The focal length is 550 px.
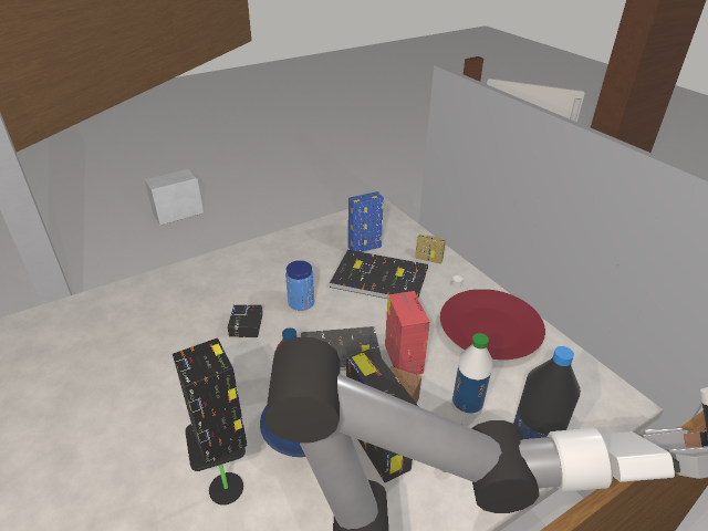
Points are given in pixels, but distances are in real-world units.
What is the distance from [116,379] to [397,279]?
74.3 centimetres

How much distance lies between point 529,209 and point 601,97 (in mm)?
1266

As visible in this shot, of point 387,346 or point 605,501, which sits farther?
point 387,346

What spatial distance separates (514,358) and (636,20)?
1.759 m

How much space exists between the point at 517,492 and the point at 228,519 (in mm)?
549

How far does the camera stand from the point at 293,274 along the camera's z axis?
1347 millimetres

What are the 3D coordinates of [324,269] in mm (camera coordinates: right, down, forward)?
(-84, 11, 1561)

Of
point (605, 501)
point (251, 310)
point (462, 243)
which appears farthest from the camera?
point (462, 243)

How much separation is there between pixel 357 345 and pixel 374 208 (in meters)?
0.438

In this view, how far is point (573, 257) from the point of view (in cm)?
148.3

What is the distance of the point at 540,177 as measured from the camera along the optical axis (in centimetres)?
149.5

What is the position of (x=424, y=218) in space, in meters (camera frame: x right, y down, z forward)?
(0.263, -0.176, 2.037)

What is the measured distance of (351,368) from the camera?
1.019 meters

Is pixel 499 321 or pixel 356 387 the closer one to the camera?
pixel 356 387

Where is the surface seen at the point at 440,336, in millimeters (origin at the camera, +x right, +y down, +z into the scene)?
(214, 176, 1346)

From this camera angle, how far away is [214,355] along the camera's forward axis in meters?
0.820

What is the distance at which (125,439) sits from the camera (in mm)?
1102

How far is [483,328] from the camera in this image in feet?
4.484

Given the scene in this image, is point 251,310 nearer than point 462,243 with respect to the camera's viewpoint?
Yes

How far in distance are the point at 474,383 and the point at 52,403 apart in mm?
895

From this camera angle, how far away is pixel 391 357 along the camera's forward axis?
127.3 cm

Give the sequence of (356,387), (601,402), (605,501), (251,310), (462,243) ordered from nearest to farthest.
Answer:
(356,387) < (605,501) < (601,402) < (251,310) < (462,243)

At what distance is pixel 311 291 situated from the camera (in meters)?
1.393
